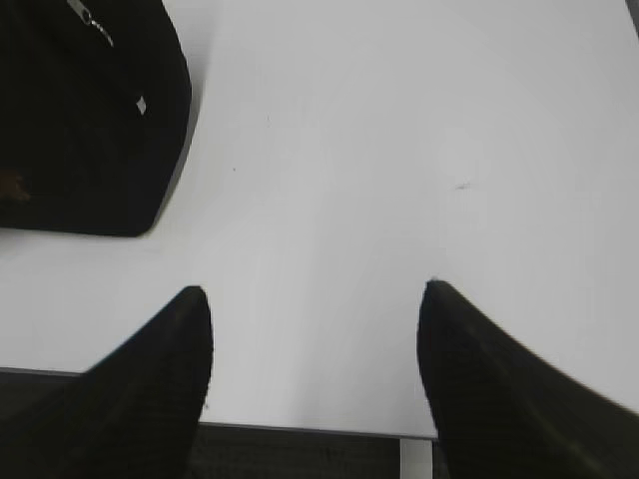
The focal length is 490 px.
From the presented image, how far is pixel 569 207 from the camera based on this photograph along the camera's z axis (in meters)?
0.376

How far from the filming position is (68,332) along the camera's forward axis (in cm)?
33.4

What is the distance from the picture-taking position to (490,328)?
0.310 ft

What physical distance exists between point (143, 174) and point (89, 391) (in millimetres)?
293

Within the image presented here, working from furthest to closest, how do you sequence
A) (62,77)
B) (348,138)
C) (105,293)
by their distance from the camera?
1. (348,138)
2. (105,293)
3. (62,77)

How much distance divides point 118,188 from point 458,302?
0.945 ft

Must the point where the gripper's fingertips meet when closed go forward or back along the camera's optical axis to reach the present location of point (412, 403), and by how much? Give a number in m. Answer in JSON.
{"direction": "forward", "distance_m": 0.188}

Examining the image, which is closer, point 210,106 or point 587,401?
point 587,401

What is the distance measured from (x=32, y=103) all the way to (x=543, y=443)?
0.302 meters

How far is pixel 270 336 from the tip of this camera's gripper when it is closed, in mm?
218

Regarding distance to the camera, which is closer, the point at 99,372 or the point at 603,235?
the point at 99,372

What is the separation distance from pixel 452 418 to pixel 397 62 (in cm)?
40.1

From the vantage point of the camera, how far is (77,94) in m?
0.295

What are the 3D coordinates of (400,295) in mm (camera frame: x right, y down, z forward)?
(55, 52, 343)

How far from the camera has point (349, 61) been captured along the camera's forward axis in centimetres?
45.2

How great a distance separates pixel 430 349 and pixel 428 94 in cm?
35.8

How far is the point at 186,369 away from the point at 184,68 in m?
0.343

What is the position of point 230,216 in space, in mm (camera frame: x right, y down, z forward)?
(-70, -4, 375)

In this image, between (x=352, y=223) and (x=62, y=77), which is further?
(x=352, y=223)

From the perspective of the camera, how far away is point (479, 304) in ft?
1.114

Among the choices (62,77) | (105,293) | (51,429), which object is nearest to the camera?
(51,429)

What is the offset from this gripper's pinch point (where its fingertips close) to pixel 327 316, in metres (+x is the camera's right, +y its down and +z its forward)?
(0.005, 0.040, 0.215)

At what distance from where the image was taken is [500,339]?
91 mm

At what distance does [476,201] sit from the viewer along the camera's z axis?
380 millimetres

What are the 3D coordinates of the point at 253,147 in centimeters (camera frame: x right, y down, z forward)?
(-5.7, -6.2, 40.7)

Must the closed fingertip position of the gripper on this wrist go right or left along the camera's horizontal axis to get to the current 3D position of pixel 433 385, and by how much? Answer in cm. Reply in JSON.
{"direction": "right", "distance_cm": 2.6}

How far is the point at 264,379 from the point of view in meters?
0.317
